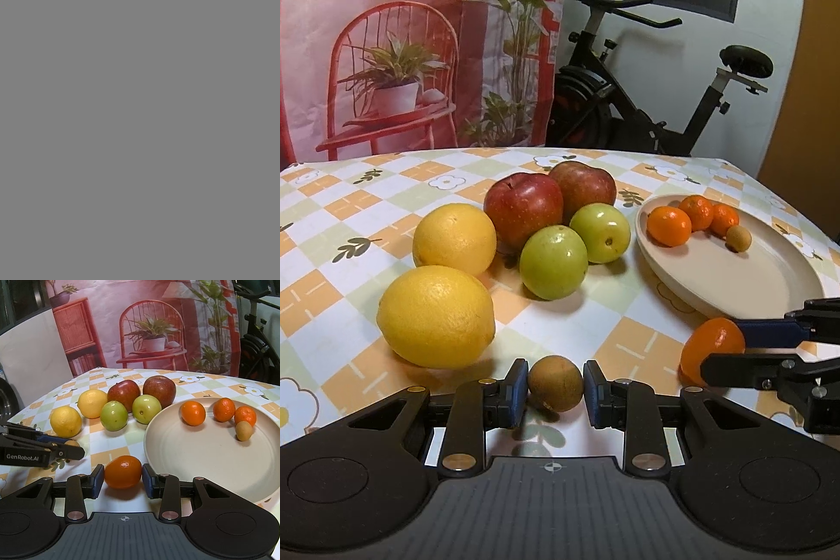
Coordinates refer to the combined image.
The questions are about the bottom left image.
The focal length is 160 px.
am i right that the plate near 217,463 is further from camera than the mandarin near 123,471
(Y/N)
Y
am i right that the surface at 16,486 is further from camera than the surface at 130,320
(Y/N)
N
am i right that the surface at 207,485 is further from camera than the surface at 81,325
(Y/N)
N
